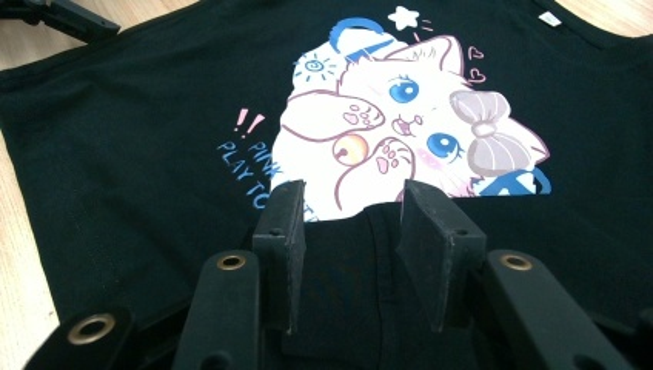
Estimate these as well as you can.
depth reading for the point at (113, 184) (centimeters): 20.6
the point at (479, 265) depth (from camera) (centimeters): 7.3
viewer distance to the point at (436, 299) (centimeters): 7.9
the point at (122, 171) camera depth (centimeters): 21.0
